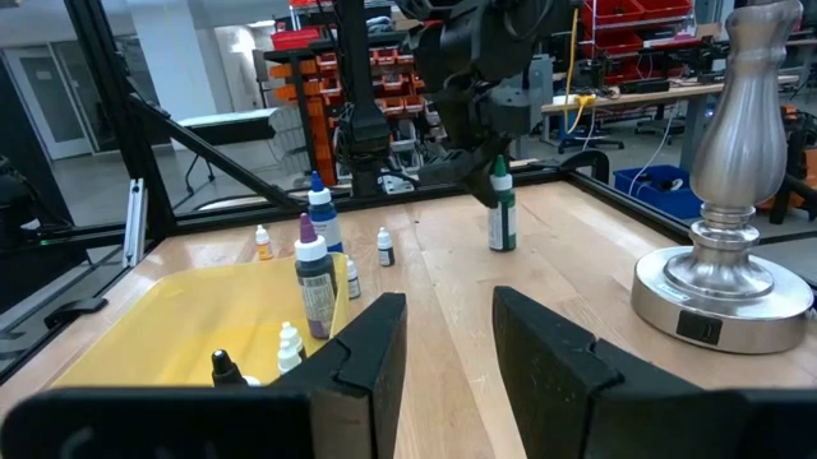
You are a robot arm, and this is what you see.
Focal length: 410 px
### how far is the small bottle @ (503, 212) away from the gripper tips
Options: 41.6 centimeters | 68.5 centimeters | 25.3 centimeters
41.6 centimeters

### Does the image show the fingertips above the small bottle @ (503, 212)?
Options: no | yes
no

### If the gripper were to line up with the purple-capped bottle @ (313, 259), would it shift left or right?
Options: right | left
left

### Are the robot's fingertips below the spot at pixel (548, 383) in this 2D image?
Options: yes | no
no

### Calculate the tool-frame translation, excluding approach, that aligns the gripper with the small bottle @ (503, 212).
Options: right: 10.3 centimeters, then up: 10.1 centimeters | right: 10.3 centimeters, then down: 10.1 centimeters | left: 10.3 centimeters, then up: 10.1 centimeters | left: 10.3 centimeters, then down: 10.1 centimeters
right: 10.3 centimeters, then down: 10.1 centimeters

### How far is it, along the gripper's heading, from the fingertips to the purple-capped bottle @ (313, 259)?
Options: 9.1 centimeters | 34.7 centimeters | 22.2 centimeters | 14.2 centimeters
22.2 centimeters

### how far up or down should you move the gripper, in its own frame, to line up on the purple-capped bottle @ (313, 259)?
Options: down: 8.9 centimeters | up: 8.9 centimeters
down: 8.9 centimeters

